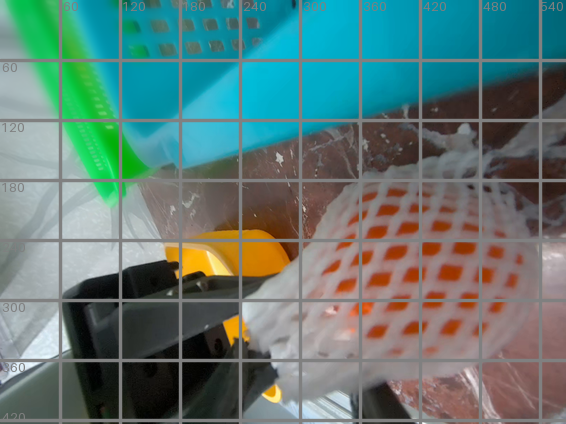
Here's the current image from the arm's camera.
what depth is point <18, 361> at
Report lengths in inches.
21.7 in
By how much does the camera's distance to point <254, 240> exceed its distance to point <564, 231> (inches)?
5.5 in
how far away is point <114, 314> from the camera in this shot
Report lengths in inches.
4.1 in
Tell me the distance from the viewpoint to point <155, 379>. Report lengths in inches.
4.3 in
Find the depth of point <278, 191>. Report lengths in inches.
8.8 in
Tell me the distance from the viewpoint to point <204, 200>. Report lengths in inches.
14.2 in
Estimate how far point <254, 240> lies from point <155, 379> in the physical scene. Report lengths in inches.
5.3 in
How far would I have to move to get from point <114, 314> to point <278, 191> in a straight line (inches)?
5.9 in
